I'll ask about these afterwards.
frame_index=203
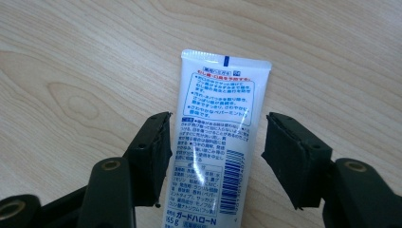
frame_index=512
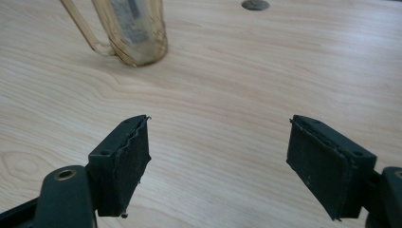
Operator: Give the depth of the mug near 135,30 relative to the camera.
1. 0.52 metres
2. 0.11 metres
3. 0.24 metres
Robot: 3
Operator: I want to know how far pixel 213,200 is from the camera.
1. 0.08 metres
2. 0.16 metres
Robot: 2
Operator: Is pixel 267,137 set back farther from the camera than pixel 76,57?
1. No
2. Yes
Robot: 1
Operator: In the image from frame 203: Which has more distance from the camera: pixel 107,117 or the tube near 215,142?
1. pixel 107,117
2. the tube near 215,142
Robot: 1
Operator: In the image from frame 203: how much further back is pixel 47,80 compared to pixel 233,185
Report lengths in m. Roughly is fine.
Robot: 0.04 metres
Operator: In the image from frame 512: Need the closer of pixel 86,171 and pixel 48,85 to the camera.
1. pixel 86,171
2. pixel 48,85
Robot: 1
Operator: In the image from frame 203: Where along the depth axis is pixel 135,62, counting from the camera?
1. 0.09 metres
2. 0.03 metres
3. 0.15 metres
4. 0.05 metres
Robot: 3
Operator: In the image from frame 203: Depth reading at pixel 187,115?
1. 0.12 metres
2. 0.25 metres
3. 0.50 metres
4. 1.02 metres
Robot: 1
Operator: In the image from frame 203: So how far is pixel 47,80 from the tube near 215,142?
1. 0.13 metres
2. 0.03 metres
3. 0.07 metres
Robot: 1
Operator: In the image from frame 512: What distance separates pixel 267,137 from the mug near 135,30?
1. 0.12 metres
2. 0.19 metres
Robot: 2
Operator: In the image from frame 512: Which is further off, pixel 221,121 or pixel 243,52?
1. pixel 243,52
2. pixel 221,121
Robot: 1
